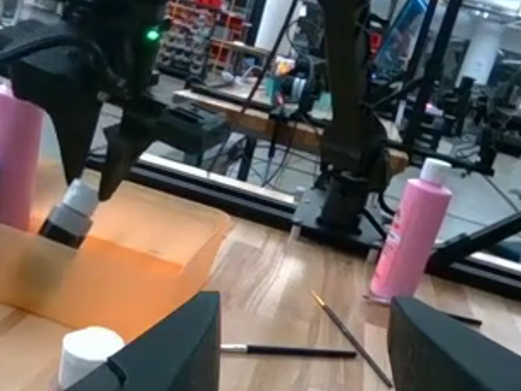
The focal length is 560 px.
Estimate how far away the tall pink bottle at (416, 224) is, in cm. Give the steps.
True span ≈ 15.9 cm
Endpoints: (389, 298), (439, 162)
Span in pixels = √((439 − 389)² + (298 − 162)²) = 145 px
Depth = focal length × true span / span in pixels = 560 × 15.9 / 145 = 61.4 cm
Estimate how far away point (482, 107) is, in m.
3.64
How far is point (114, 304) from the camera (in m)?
0.42
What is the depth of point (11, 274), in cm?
42.7
